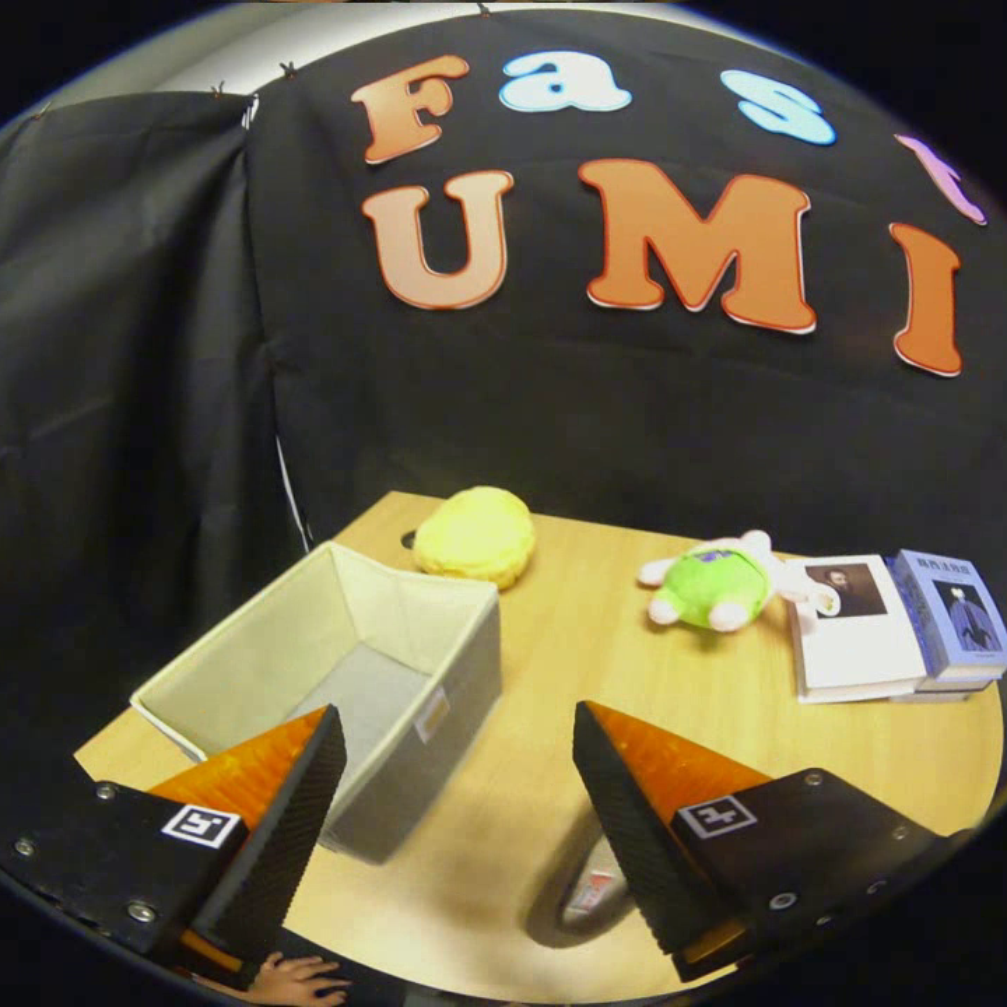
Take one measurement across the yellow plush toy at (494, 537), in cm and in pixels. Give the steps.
Physical span ≈ 14.8 cm
Opposite edges: (423, 522), (535, 546)
Span in pixels = √((535 − 423)² + (546 − 522)²) = 115 px
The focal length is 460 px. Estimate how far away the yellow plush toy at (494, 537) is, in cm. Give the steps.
Depth = focal length × physical span / span in pixels = 460 × 14.8 / 115 = 59.2 cm
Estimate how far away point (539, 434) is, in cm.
79.2
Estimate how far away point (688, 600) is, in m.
0.46
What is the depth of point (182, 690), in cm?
30.4
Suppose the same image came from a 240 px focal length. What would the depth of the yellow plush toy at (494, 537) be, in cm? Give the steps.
Depth = focal length × physical span / span in pixels = 240 × 14.8 / 115 = 30.9 cm
